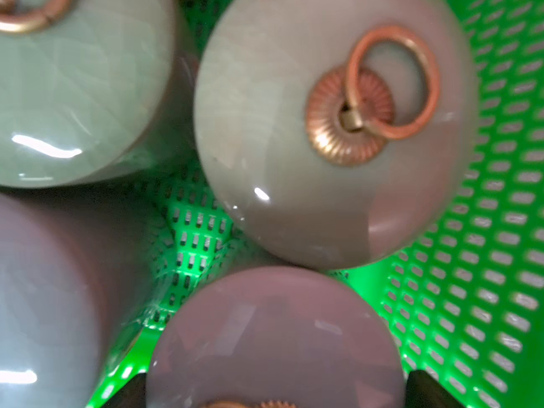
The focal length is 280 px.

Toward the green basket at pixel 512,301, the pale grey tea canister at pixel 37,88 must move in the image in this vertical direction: down.
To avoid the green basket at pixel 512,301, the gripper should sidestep left.
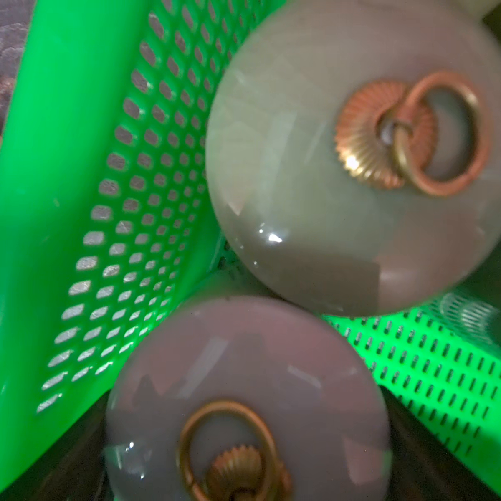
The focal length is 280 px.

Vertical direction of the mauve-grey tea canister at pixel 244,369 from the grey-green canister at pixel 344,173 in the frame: down
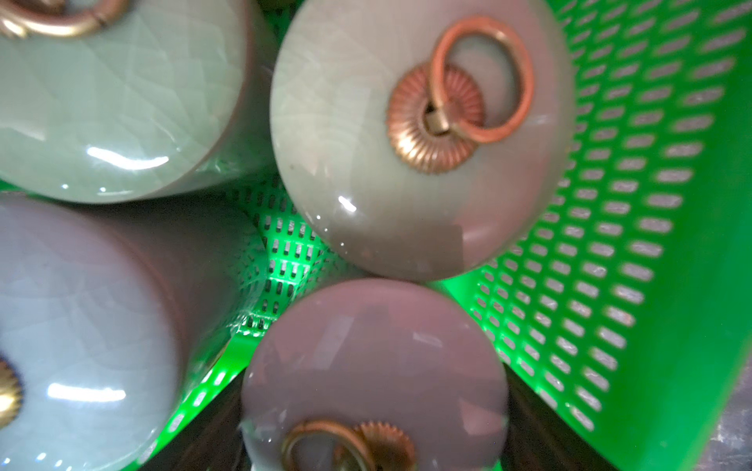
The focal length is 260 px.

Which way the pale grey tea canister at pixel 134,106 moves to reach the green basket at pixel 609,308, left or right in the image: right.
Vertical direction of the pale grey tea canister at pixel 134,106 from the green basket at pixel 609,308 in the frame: up
